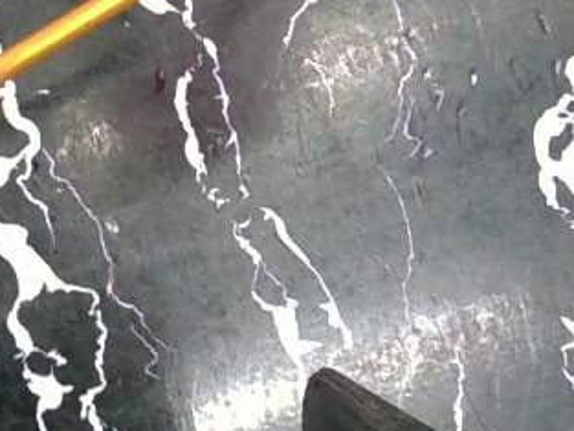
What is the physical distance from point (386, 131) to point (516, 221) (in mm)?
45

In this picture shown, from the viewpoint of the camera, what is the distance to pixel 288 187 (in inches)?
8.46

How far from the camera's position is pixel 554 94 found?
24.3 cm

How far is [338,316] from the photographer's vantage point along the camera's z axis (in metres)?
0.218

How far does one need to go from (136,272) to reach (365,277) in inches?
2.45

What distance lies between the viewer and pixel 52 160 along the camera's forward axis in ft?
0.637

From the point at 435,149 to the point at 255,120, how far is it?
0.051m

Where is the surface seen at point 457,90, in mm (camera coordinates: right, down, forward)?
(44, -33, 233)

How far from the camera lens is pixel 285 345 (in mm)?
212

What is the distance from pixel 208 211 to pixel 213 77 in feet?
0.114

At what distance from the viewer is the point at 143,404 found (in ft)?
0.652

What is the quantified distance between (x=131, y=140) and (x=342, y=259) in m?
0.064

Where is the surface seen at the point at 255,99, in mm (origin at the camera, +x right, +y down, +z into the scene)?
(-9, -30, 213)

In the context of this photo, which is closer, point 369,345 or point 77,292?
point 77,292

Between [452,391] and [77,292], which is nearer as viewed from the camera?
[77,292]

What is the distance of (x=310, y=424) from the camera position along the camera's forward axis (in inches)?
5.80

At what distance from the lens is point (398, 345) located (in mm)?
223

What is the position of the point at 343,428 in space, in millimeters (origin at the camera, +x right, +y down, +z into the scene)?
(9, 33, 126)

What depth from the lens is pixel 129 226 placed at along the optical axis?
0.200 meters

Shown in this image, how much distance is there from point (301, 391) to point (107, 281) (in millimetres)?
60
